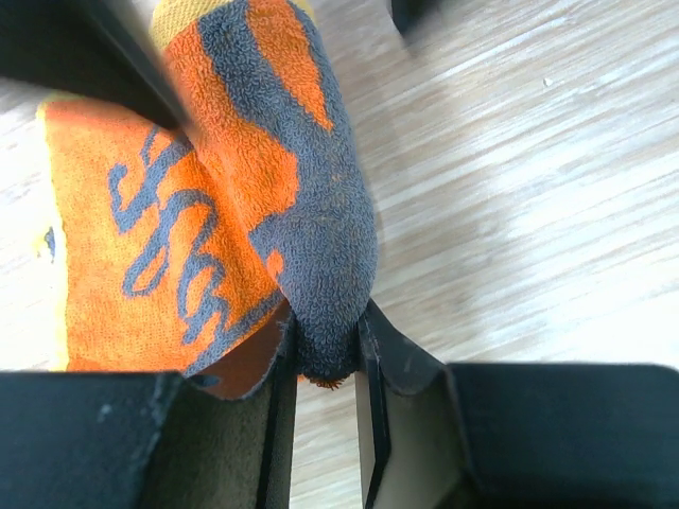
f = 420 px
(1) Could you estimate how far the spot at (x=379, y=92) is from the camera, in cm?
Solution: About 15.9 centimeters from the camera.
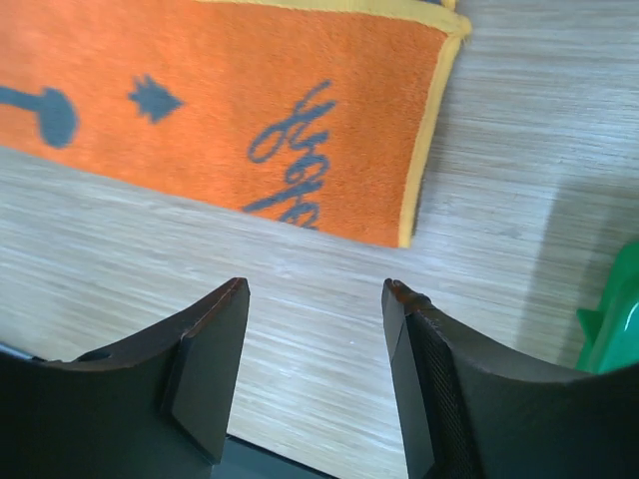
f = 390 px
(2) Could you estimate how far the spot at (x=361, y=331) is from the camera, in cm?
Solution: About 25.5 centimeters from the camera.
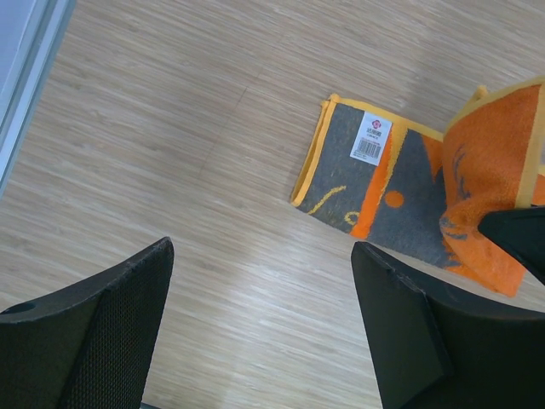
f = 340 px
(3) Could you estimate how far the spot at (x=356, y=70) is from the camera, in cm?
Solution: About 33.8 centimeters from the camera.
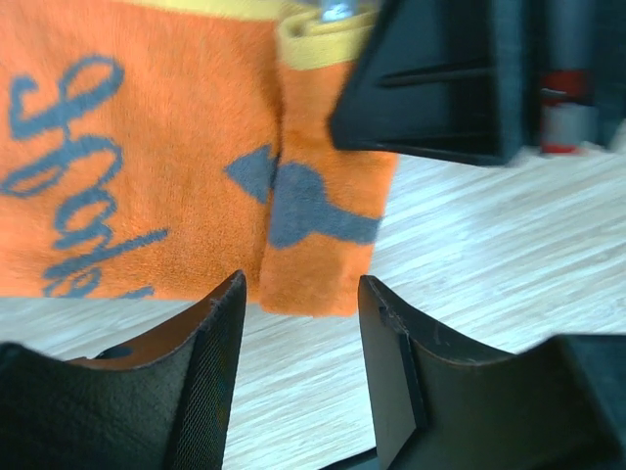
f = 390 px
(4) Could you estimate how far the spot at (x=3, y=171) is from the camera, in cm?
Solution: About 16.9 centimeters from the camera.
